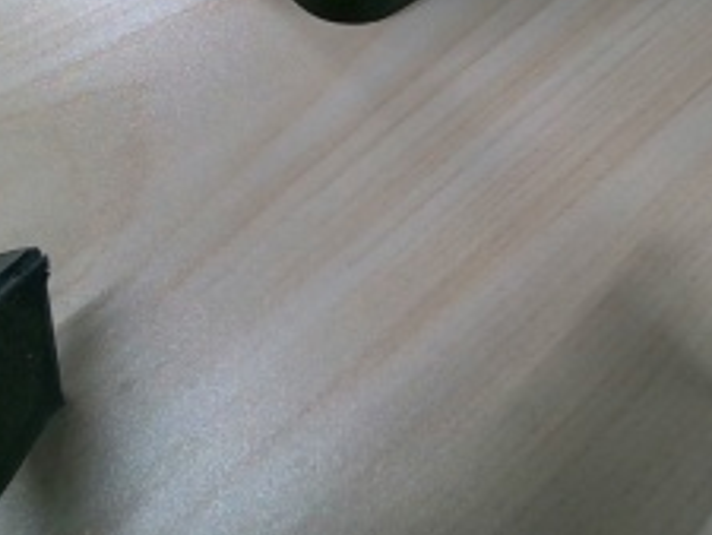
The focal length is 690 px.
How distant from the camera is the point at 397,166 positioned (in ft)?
0.368

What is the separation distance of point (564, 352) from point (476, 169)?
0.032m

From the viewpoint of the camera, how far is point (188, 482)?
0.302ft

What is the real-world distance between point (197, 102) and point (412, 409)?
0.062 metres

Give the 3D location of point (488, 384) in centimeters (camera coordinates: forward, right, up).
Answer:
(9.9, 1.9, -1.6)

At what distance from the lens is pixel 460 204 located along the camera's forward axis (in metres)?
0.110

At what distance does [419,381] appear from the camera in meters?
0.099

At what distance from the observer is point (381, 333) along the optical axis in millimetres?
101

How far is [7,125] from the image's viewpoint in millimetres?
111

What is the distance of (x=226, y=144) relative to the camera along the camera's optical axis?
112mm

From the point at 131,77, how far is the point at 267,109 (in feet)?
0.082

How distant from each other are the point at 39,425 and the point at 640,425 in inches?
3.15

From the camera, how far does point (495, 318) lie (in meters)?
0.103

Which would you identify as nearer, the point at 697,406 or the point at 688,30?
the point at 697,406

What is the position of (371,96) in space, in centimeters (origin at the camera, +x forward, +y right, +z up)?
(11.7, 0.3, 3.0)

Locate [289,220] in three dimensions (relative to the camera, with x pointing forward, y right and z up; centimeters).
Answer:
(10.7, -1.1, 0.8)

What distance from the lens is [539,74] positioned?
12.1 centimetres

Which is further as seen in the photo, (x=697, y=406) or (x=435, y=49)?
(x=435, y=49)

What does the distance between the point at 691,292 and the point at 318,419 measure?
6.0cm

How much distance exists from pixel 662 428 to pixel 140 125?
0.092 metres
